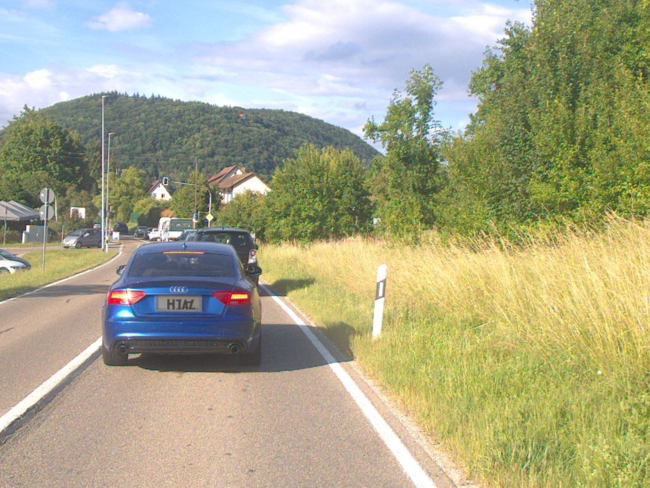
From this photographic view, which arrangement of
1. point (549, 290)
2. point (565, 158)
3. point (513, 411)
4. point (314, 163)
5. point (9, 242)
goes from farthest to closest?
point (9, 242)
point (314, 163)
point (565, 158)
point (549, 290)
point (513, 411)

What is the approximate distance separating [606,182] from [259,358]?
29.6ft

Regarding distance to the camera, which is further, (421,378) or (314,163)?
(314,163)

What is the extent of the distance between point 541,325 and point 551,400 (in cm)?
385

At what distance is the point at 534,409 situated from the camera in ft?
21.7

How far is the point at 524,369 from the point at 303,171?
44.5 meters

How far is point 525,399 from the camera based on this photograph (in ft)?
23.1

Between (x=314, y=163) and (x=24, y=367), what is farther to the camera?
(x=314, y=163)

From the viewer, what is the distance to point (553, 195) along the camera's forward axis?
17.3 meters

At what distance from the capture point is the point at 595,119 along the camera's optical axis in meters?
17.7

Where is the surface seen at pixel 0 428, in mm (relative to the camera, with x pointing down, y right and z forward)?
(1363, -2514, 6503)

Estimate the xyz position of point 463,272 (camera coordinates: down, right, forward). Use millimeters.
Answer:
(489, 2462, 15532)

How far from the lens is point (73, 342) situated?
11560 millimetres

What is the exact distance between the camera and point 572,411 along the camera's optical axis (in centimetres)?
666

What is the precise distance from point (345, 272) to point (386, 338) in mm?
13248

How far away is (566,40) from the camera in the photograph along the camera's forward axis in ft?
63.0

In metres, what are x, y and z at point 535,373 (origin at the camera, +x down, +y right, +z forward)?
(1.13, 1.92, 7.99)

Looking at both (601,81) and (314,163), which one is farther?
(314,163)

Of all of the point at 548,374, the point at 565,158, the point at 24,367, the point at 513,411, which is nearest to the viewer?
the point at 513,411

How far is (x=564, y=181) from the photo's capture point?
57.1ft

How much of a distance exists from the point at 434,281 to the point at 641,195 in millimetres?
3683

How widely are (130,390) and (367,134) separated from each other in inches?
1629

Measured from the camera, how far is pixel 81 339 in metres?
11.9
